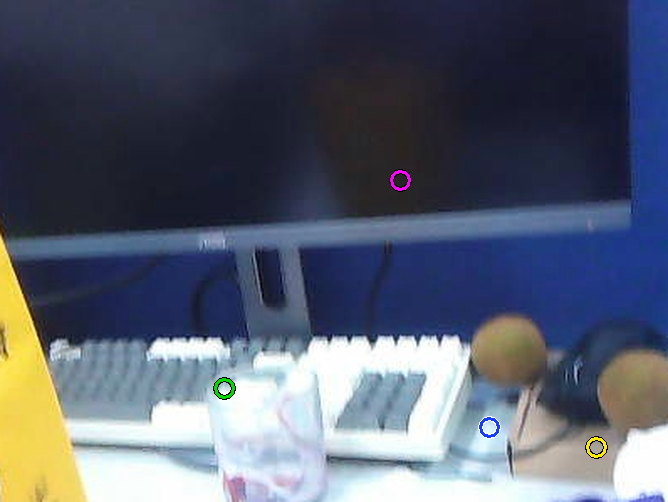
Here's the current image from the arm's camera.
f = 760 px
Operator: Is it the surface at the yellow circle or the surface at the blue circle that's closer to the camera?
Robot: The surface at the yellow circle
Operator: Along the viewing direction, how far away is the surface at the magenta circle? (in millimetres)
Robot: Roughly 548 mm
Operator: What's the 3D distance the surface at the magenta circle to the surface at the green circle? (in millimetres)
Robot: Roughly 196 mm
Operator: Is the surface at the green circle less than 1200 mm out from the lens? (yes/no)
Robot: Yes
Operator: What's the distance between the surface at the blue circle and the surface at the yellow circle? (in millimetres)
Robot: Roughly 106 mm
